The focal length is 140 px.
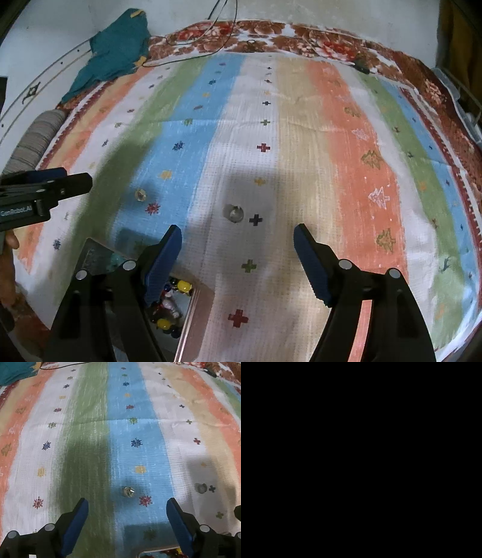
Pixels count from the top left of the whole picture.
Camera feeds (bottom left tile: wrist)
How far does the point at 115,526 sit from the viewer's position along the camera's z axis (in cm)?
19.7

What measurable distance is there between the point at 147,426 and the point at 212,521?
24.1 centimetres

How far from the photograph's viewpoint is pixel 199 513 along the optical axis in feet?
0.691

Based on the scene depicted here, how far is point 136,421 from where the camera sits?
1.010ft

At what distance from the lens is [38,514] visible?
19.3cm

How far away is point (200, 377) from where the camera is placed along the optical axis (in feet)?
1.589

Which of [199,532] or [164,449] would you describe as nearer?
[199,532]

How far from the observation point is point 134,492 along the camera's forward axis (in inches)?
9.01

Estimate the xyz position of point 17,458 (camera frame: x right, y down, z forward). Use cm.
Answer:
(-22.6, -0.7, 24.6)

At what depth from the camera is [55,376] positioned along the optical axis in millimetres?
417

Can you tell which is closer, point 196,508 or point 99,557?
point 99,557

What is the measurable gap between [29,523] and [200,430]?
0.417 metres

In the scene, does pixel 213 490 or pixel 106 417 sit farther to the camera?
pixel 106 417

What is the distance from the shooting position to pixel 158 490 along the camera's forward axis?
233 millimetres

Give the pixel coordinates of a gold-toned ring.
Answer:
(128,491)

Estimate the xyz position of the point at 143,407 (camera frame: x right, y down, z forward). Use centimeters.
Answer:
(5.8, -13.4, 33.5)

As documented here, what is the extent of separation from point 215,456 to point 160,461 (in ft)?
0.472

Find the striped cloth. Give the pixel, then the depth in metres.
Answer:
(88, 429), 0.291 metres

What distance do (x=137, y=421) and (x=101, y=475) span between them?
15.1 centimetres

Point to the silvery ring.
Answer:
[201,488]
